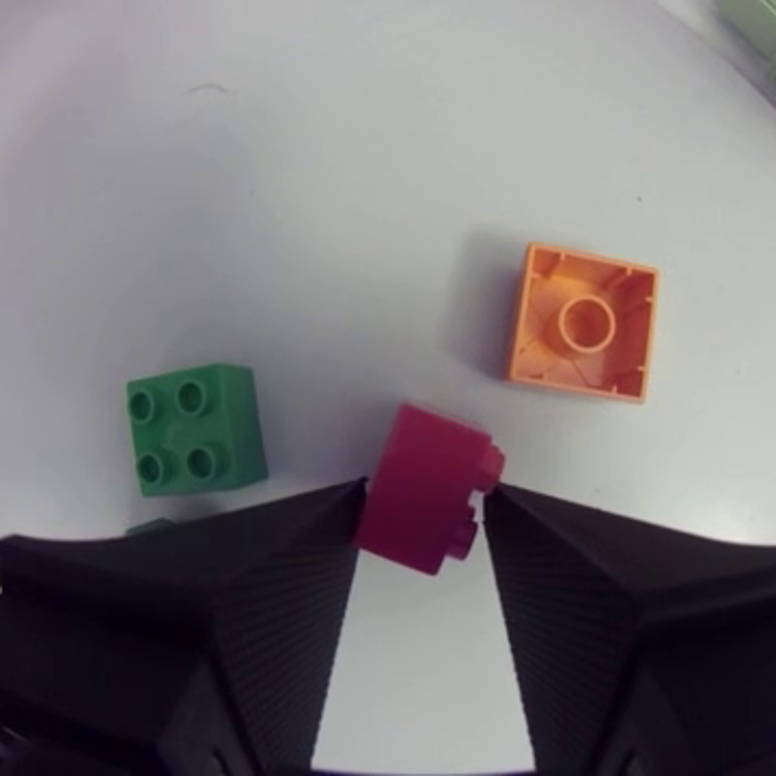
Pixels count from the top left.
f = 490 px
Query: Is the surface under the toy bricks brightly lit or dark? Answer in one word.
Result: Bright
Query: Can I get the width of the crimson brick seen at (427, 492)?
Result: Side to side, the width of the crimson brick seen at (427, 492) is about 2.2 cm.
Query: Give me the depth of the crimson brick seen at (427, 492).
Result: The camera's distance to the crimson brick seen at (427, 492) comes out to 9.7 cm.
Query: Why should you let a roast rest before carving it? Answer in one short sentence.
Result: Resting helps the meat keep its juices when it is cut.
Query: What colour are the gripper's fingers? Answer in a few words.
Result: Black or very dark
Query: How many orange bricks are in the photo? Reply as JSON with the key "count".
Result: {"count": 1}
